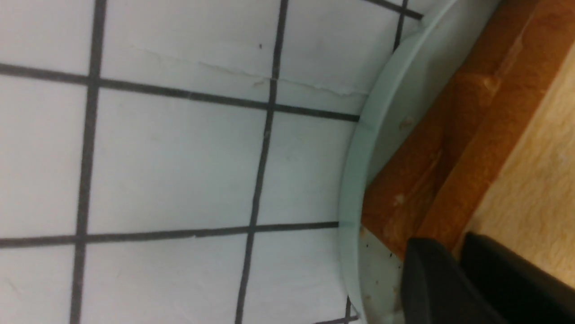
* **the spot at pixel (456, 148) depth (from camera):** 13.4 centimetres
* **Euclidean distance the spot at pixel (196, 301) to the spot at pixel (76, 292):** 3.6 centimetres
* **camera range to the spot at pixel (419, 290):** 9.7 centimetres
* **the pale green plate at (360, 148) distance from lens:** 14.7 centimetres
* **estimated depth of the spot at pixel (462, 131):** 13.4 centimetres
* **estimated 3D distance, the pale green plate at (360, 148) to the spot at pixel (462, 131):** 3.4 centimetres
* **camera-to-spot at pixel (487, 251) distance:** 10.5 centimetres
